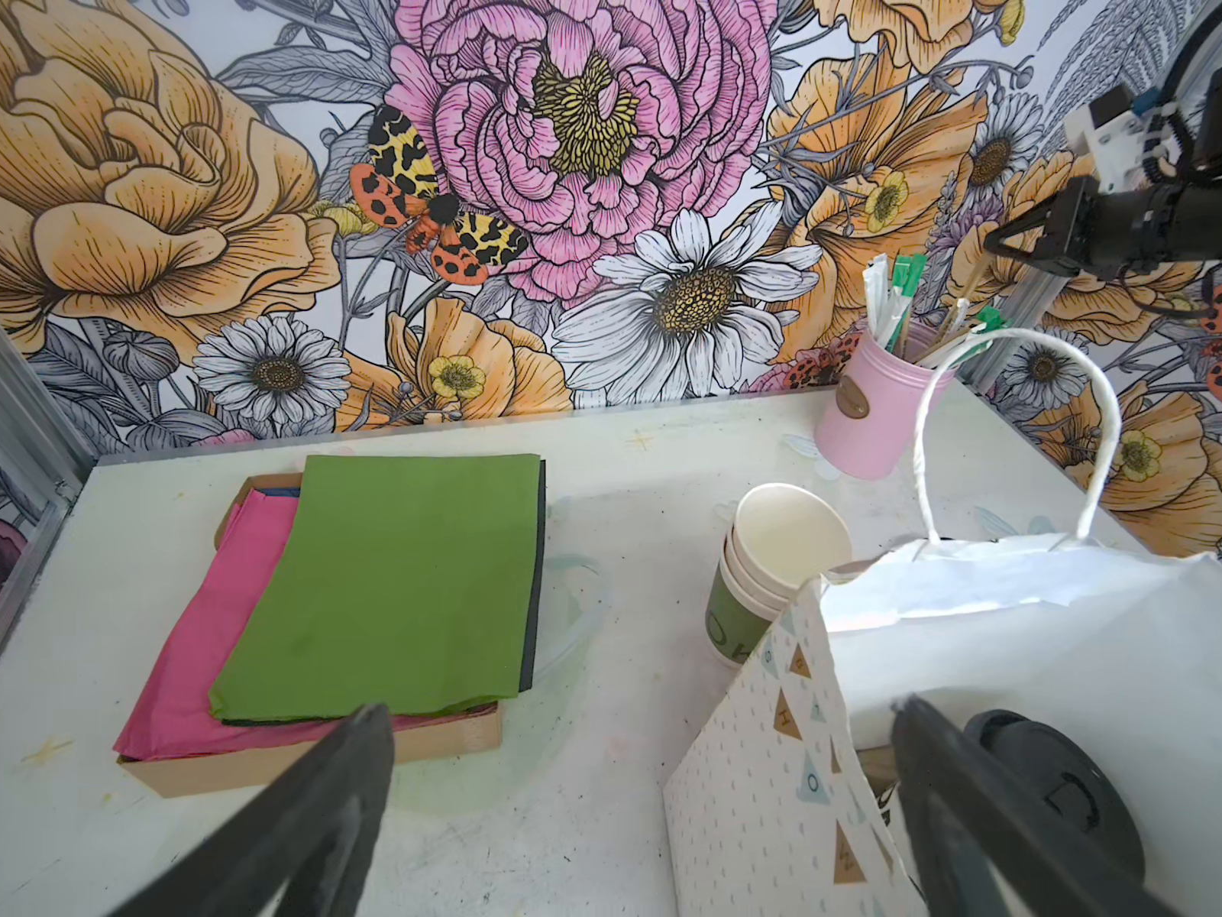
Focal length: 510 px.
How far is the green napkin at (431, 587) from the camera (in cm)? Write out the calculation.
Actual size ≈ 19.9 cm
Edge pixels: (266, 589), (538, 587)
Size in pixels = √((538 − 266)² + (589 − 587)²) = 272 px
Distance from the camera = focal length × actual size / size in pixels = 510 × 19.9 / 272 = 37.3 cm
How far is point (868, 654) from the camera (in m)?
0.260
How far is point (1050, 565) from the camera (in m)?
0.236
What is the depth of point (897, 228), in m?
0.651
